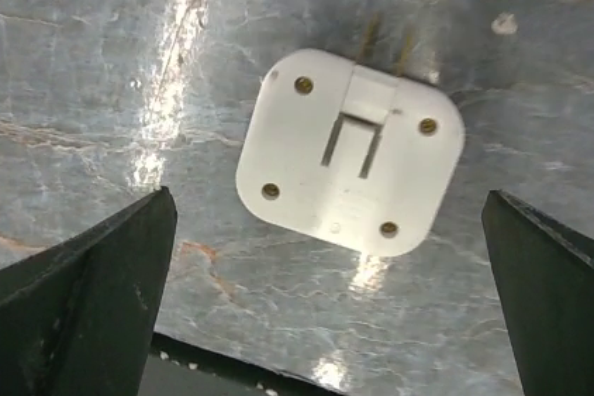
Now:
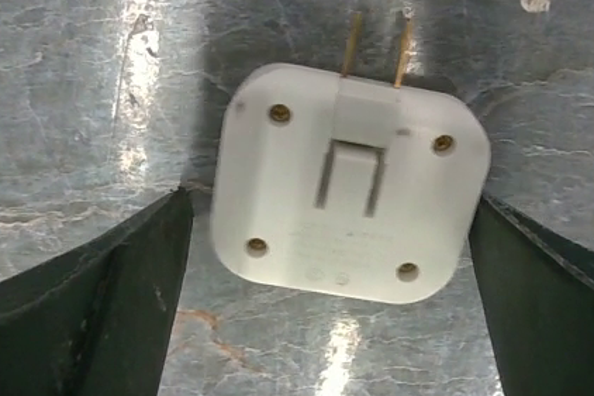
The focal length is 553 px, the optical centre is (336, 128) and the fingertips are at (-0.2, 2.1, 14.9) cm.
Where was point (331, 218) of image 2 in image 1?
[333, 175]
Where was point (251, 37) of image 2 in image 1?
[279, 23]
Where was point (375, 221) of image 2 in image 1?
[367, 183]
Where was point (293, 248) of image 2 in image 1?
[299, 196]
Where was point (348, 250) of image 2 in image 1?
[343, 204]
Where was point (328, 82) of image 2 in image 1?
[345, 66]
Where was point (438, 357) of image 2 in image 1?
[396, 318]
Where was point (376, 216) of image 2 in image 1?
[368, 179]
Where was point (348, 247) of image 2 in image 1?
[343, 201]
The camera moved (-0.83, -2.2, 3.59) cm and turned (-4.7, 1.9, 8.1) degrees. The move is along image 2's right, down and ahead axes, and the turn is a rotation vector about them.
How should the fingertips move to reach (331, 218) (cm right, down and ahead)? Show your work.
Match in image 1: (333, 175)
Lens distortion: small
With the camera's turn undone = (333, 175) rotated by (4.7, -1.9, -8.1) degrees = (318, 131)
Shift in y = 131 - 218 = -87 px
Pixels from centre = 131 - 128 = 3 px
Depth = (focal length * move down - pixels from centre * move ahead) / shift = (553 * (-2.2) - 3 * 3.59) / (-87) = (-1216.6 - 10.77) / (-87) = -1227.37 / (-87) = 14.1 cm
Right of the camera = (x - centre x) * depth / focal length = (331 - 336) * 14.1 / 553 = -0.1 cm
Down from the camera = (y - centre y) * depth / focal length = (218 - 128) * 14.1 / 553 = 2.3 cm
From the fingertips = (right, down, depth) - fingertips = (-0.1, 2.3, 14.1) - (-0.2, 2.1, 14.9) = (0.1, 0.2, -0.8) cm
Between the fingers? yes
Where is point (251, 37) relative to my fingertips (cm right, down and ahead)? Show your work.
Match in image 1: (279, 23)
Lens distortion: small
With the camera's turn undone = (279, 23) rotated by (4.7, -1.9, -8.1) degrees = (241, -15)
Shift in y = -15 - 37 = -52 px
Pixels from centre = -15 - 128 = -143 px
Depth = (focal length * move down - pixels from centre * move ahead) / shift = (553 * (-2.2) - (-143) * 3.59) / (-52) = (-1216.6 - (-513.37)) / (-52) = -703.23 / (-52) = 13.5 cm
Right of the camera = (x - centre x) * depth / focal length = (251 - 336) * 13.5 / 553 = -2.1 cm
Down from the camera = (y - centre y) * depth / focal length = (37 - 128) * 13.5 / 553 = -2.2 cm
From the fingertips = (right, down, depth) - fingertips = (-2.1, -2.2, 13.5) - (-0.2, 2.1, 14.9) = (-1.9, -4.3, -1.4) cm
Between the fingers? no
